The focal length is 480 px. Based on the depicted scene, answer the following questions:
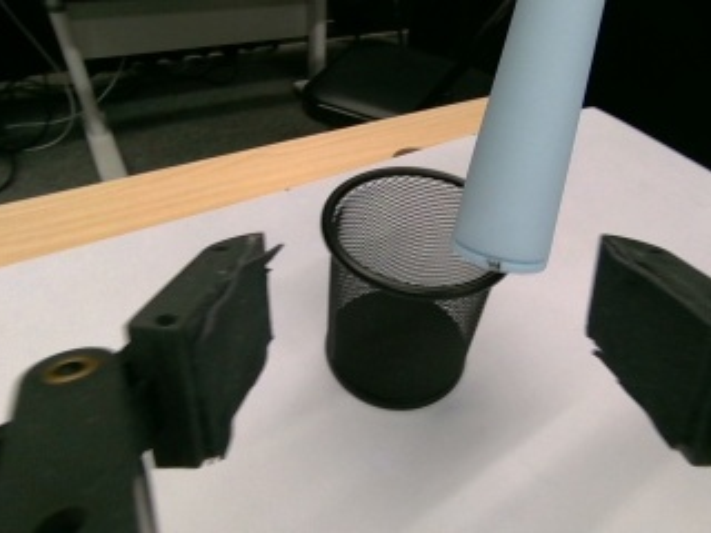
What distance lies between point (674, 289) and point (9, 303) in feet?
1.108

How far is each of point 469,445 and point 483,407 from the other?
2.5 cm

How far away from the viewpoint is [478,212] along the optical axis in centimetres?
13.7

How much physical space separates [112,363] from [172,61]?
7.025 ft

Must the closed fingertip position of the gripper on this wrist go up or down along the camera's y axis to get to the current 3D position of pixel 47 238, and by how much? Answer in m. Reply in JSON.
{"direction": "up", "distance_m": 0.026}

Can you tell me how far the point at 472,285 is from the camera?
0.631ft

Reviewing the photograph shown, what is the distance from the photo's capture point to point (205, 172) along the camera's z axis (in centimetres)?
43.6

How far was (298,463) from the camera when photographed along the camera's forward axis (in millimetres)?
236

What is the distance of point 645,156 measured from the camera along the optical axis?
1.548ft

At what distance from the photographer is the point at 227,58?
2029mm

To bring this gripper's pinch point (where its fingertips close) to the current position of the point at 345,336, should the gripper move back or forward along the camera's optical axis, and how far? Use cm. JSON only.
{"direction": "forward", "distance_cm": 12.7}

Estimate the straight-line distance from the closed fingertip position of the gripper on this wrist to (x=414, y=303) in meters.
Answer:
0.086

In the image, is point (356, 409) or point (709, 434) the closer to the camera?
point (709, 434)

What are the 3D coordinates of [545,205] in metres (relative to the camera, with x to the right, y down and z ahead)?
(0.054, -0.017, 0.133)

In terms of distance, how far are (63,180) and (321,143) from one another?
121.3cm

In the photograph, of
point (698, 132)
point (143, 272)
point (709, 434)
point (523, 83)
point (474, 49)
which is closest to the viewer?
point (709, 434)

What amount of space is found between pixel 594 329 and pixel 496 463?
0.168 m

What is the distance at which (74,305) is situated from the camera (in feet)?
0.981

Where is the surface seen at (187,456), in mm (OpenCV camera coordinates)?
(-26, 29, 77)

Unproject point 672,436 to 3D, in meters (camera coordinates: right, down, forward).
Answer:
(0.052, 0.028, 0.075)

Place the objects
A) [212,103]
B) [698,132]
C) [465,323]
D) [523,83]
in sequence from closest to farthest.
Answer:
[523,83] → [465,323] → [698,132] → [212,103]

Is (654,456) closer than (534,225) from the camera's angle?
No

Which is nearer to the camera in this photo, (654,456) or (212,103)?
(654,456)

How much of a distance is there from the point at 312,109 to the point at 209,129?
763 mm

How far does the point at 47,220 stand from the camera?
0.380 meters

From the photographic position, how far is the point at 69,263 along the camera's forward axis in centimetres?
32.3

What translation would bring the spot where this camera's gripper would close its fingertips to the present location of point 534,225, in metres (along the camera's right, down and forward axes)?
(0.031, -0.018, 0.022)
